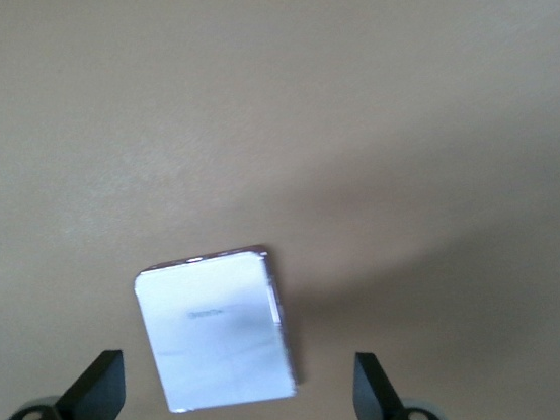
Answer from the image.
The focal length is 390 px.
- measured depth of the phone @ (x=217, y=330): 20.9 cm
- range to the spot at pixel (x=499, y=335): 21.8 cm
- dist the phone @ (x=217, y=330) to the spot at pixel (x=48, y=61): 17.9 cm
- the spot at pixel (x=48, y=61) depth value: 21.8 cm
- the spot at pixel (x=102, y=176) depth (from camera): 22.3 cm
